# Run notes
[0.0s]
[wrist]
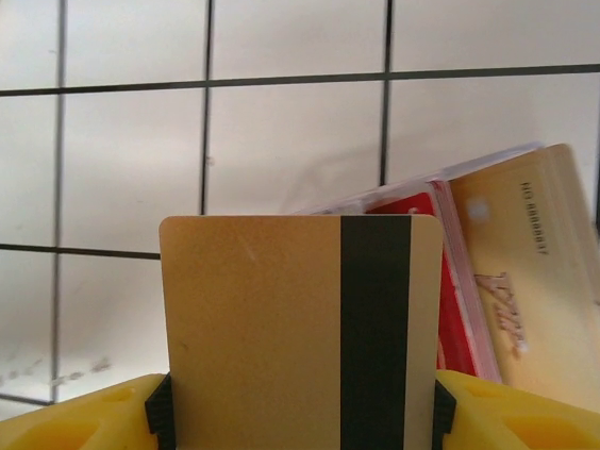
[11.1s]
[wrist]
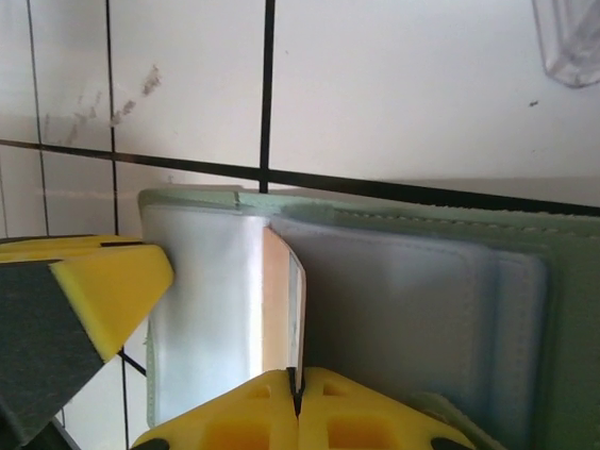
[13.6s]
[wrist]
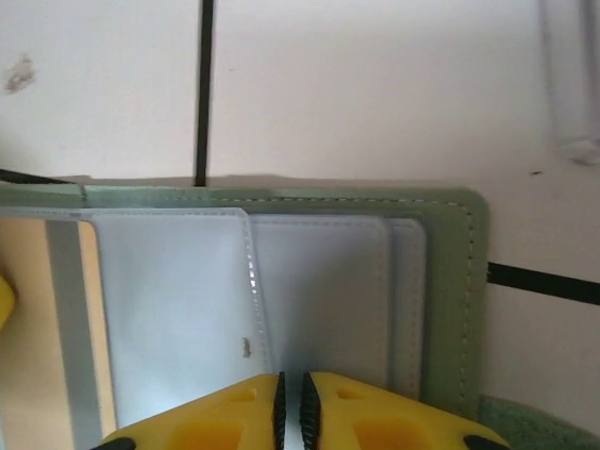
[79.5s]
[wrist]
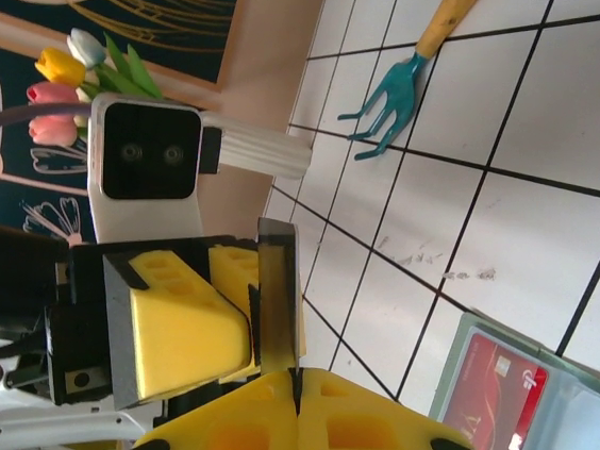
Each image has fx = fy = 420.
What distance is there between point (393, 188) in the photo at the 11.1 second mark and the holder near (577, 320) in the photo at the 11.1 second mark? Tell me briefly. Somewhere around 4.4 centimetres.
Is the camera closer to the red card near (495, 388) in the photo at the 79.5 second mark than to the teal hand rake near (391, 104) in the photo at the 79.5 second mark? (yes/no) Yes
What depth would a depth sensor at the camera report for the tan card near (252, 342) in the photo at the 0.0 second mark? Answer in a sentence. That's 7.9 centimetres.
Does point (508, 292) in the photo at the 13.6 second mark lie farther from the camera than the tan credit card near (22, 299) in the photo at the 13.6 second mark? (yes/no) No
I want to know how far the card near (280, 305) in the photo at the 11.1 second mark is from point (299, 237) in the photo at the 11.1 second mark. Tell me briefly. Approximately 2.2 centimetres.
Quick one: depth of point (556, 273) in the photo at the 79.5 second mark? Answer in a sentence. Its depth is about 25.1 centimetres.
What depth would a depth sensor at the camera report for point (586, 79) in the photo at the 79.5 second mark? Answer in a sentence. It's 25.9 centimetres away.
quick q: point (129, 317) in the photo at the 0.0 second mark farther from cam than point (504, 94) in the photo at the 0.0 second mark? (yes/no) Yes
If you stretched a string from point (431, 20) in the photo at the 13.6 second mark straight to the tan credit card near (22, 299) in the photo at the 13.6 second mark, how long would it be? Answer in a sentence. My estimate is 13.5 centimetres.
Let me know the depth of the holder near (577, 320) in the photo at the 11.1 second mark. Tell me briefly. Roughly 7.4 centimetres from the viewpoint.
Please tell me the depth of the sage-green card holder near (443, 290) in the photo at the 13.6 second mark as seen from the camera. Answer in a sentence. Its depth is about 8.1 centimetres.
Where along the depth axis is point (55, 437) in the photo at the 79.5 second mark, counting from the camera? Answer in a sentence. I'd estimate 39.8 centimetres.
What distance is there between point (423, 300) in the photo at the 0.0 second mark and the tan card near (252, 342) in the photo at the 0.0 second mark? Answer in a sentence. They're about 3.3 centimetres apart.
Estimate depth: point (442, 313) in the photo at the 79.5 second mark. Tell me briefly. Estimated at 32.3 centimetres.
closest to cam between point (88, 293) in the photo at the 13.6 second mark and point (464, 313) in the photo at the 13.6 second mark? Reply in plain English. Point (464, 313) in the photo at the 13.6 second mark, it seems.
